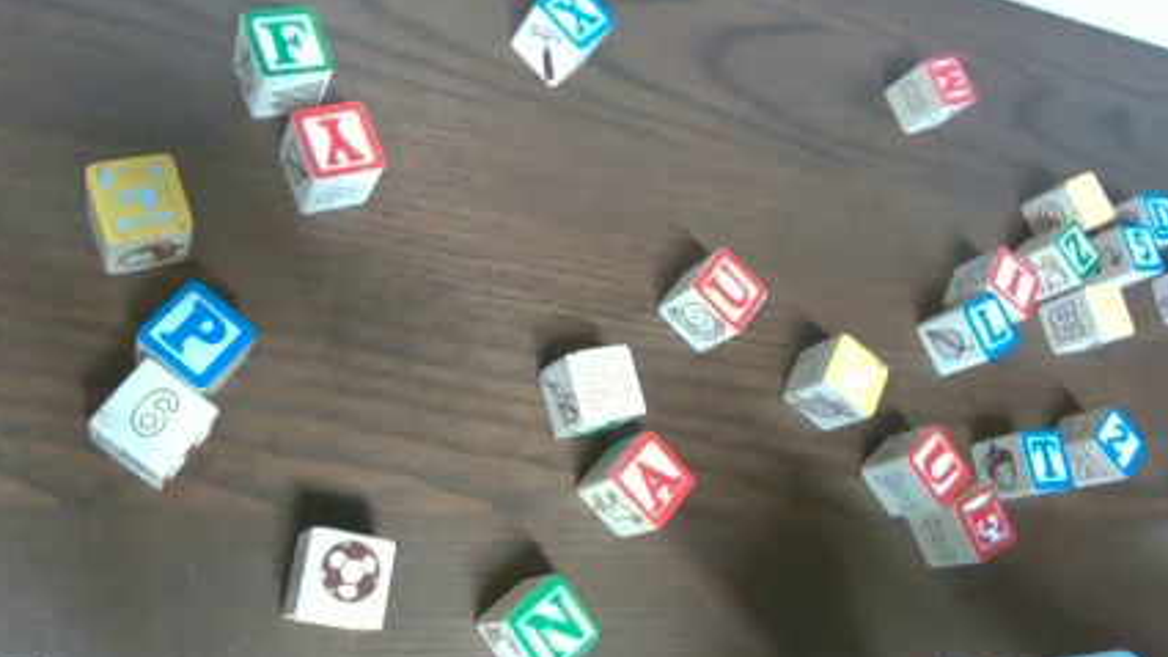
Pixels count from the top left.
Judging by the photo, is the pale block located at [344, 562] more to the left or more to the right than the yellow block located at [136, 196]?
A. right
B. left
A
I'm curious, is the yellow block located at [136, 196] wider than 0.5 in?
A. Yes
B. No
A
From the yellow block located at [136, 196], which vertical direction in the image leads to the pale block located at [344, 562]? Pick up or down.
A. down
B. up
A
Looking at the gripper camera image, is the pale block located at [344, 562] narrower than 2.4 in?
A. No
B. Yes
B
